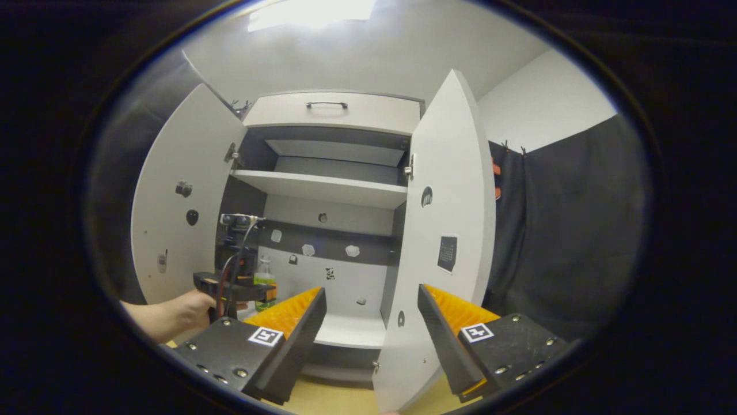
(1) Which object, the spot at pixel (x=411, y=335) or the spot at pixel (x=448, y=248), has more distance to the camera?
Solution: spot at pixel (x=411, y=335)
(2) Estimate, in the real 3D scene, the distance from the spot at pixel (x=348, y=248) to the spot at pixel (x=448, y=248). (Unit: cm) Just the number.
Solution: 51.4
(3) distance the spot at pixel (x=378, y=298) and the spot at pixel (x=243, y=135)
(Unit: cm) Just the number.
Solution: 77.8
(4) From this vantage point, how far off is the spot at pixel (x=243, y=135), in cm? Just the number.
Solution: 38.2
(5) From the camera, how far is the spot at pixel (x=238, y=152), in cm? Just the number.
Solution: 38.7
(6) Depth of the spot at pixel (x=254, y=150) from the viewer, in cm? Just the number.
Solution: 47.3
